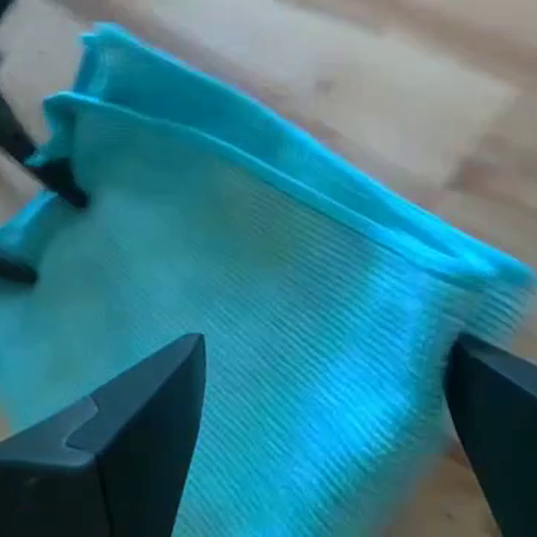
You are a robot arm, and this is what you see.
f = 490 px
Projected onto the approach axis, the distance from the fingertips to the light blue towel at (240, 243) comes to 5.9 cm.
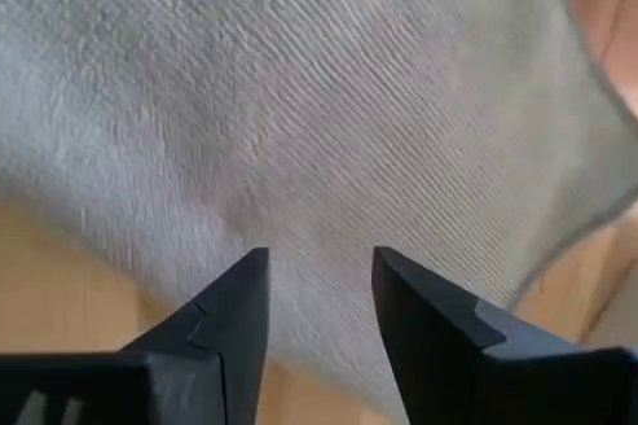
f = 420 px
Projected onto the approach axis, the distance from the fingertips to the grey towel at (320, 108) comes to 3.2 cm.
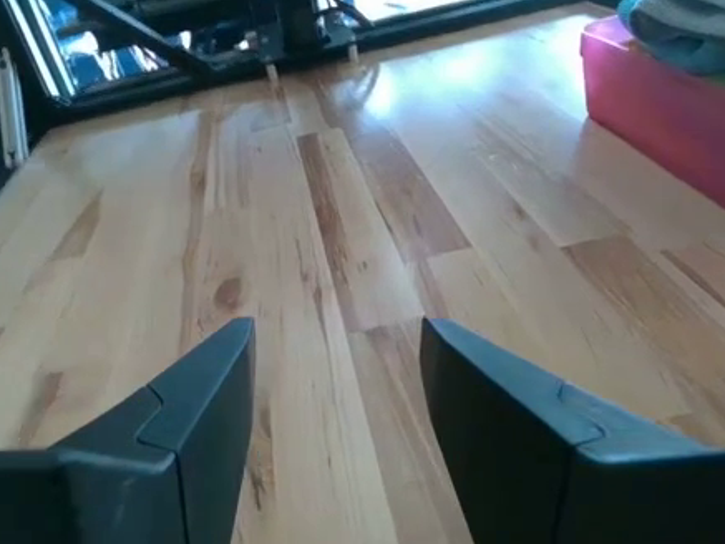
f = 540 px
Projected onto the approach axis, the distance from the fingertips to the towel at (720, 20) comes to 22.2 cm.
